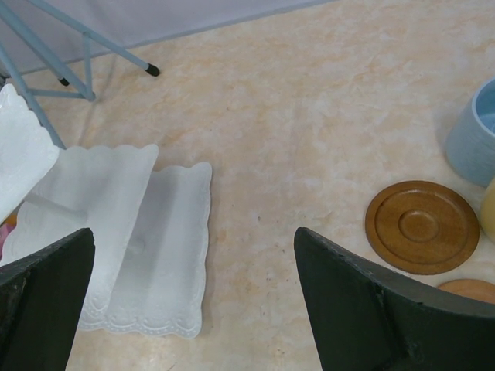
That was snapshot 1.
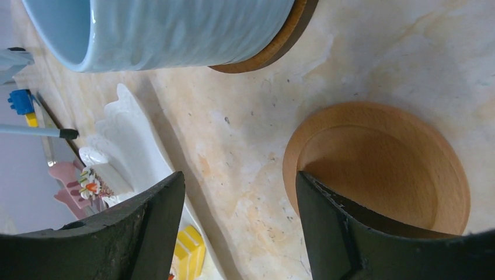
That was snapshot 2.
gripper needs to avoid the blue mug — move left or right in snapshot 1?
Left

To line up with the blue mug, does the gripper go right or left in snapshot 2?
Left

